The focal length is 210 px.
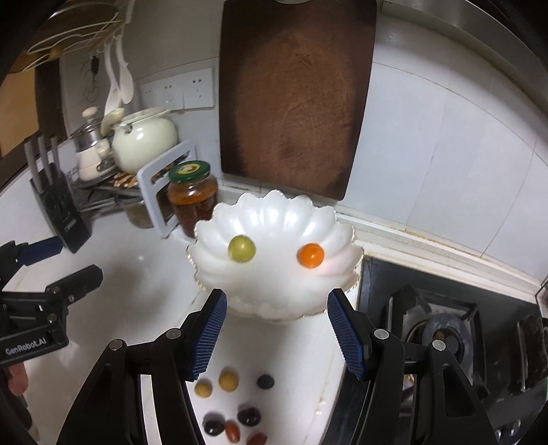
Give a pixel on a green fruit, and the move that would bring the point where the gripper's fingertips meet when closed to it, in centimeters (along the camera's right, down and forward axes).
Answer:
(241, 249), offset (-5.9, -1.4, 21.5)

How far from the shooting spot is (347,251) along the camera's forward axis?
0.35 m

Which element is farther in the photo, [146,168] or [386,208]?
[386,208]

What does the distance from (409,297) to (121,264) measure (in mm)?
542

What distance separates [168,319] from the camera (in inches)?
11.24

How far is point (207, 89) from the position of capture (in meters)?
0.34

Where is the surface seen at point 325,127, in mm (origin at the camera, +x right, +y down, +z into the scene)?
(78, -177, 306)

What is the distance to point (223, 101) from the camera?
332 mm

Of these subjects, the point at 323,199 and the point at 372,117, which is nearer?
the point at 372,117

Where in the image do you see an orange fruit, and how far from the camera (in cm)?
(310, 255), 35.3 cm

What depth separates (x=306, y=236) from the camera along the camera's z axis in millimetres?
424

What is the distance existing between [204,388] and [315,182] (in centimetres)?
37.2

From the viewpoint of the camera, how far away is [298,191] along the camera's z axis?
0.44 metres

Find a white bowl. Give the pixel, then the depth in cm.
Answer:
(274, 219), 43.8 cm

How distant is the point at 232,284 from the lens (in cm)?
33.3

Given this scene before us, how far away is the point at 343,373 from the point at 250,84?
1.565ft

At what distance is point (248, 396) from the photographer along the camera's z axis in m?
0.21

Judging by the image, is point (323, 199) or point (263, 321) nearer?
point (263, 321)

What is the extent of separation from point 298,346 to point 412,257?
32.4 cm

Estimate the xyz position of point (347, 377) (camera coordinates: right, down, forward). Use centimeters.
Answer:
(9.7, 19.4, 23.0)
